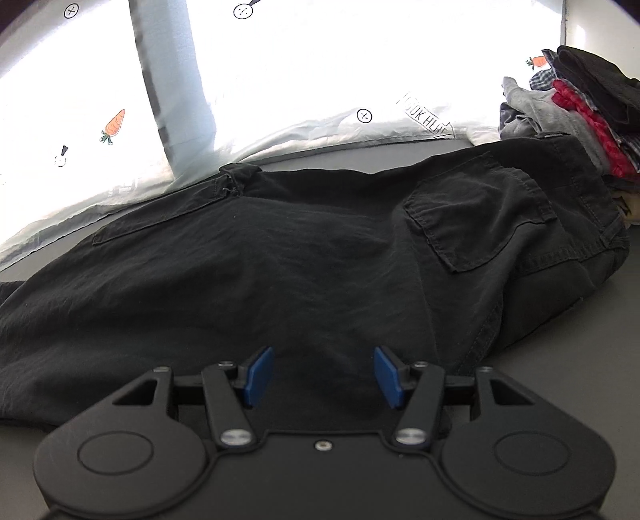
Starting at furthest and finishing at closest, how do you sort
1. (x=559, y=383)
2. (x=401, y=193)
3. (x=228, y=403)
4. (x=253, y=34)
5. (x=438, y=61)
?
(x=438, y=61) > (x=253, y=34) > (x=401, y=193) > (x=559, y=383) > (x=228, y=403)

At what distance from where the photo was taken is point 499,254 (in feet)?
0.64

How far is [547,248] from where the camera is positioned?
6.76 inches

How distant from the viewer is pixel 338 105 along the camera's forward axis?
0.45 metres

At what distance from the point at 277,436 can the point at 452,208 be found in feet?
0.78

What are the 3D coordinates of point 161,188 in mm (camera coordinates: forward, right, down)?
(451, -294, -151)

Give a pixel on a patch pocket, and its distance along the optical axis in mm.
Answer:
(476, 217), 222 mm

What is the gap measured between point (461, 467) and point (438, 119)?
59.1cm

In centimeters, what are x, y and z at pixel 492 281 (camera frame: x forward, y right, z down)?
(17.6, 11.0, 0.5)

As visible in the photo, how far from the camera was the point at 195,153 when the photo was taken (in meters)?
0.44

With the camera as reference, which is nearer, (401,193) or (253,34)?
(401,193)

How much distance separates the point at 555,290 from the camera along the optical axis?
15.9 centimetres

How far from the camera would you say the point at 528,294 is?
166mm

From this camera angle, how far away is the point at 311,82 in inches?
16.13

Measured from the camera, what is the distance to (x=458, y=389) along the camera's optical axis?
0.08 m

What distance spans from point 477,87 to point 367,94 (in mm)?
246

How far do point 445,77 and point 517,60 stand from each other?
21.4 cm

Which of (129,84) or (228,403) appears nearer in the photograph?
(228,403)
